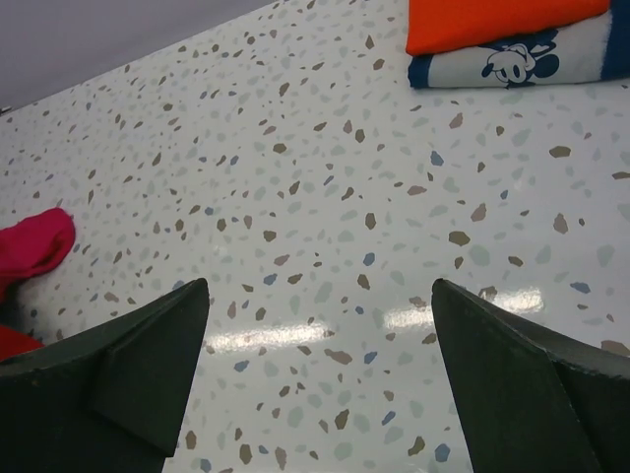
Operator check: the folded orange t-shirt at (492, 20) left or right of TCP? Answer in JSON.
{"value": "right"}
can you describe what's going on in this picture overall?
it's a close view of a pale speckled surface with light reflecting off it. some folded fabric, orange on top of white with a cartoon mouse print, sits at the top right, and there's some red fabric at the left edge. two dark gripper fingers poke in from the bottom.
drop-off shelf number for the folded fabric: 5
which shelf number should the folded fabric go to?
the folded fabric should go to shelf number 5.
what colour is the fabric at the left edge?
pinkish red
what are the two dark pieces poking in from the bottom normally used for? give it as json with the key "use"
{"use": "gripping and picking up objects"}
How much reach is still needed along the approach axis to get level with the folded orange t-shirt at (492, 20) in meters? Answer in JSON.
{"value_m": 0.363}
